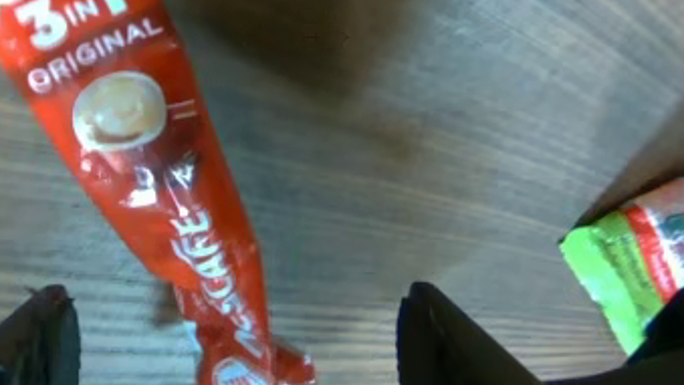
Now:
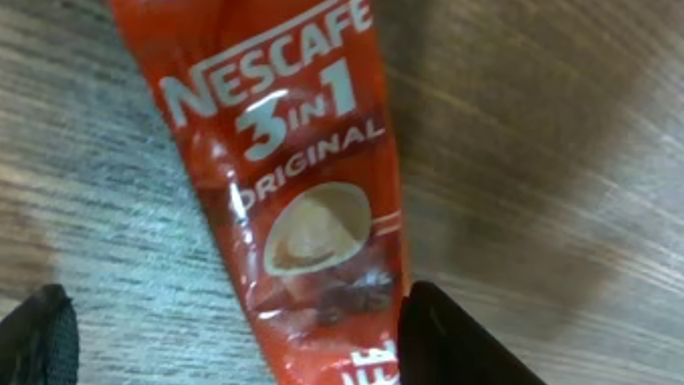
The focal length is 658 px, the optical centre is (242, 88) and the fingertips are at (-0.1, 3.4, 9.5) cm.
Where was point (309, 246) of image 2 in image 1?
[119, 125]
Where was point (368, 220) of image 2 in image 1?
[164, 106]
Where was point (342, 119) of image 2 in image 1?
[118, 17]
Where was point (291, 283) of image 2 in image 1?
[110, 157]
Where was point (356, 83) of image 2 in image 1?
out of view
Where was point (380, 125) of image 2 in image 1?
[158, 24]
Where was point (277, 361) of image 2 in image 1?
[124, 229]
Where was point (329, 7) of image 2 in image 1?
out of view
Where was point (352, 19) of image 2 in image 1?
out of view
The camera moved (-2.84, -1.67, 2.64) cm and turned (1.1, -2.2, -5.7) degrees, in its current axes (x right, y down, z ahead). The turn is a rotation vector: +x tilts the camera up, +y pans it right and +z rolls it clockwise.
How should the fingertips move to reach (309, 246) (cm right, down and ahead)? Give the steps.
In image 1: (119, 125)
Lens distortion: small
Without the rotation = (119, 125) rotated by (-1.1, 2.2, 5.7) degrees = (141, 126)
Shift in x = 141 - 309 = -168 px
Pixels from centre = 141 - 242 = -101 px
Depth = (focal length × move right - pixels from centre × move ahead) / shift = (658 × (-2.84) - (-101) × 2.64) / (-168) = (-1868.72 - (-266.64)) / (-168) = -1602.08 / (-168) = 9.5 cm
Right of the camera = (x - centre x) × depth / focal length = (309 - 242) × 9.5 / 658 = 1.0 cm
Down from the camera = (y - centre y) × depth / focal length = (246 - 88) × 9.5 / 658 = 2.3 cm
Offset = (right, down, depth) - fingertips = (1.0, 2.3, 9.5) - (-0.1, 3.4, 9.5) = (1.1, -1.1, 0.0) cm
Is that point where the fingertips would close? yes
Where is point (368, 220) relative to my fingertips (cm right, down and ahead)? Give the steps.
In image 1: (164, 106)
Lens distortion: small
Without the rotation = (164, 106) rotated by (-1.1, 2.2, 5.7) degrees = (187, 112)
Shift in x = 187 - 368 = -181 px
Pixels from centre = 187 - 242 = -55 px
Depth = (focal length × move right - pixels from centre × move ahead) / shift = (658 × (-2.84) - (-55) × 2.64) / (-181) = (-1868.72 - (-145.2)) / (-181) = -1723.52 / (-181) = 9.5 cm
Right of the camera = (x - centre x) × depth / focal length = (368 - 242) × 9.5 / 658 = 1.8 cm
Down from the camera = (y - centre y) × depth / focal length = (220 - 88) × 9.5 / 658 = 1.9 cm
Offset = (right, down, depth) - fingertips = (1.8, 1.9, 9.5) - (-0.1, 3.4, 9.5) = (1.9, -1.5, 0.0) cm
Is that point where the fingertips would close? maybe
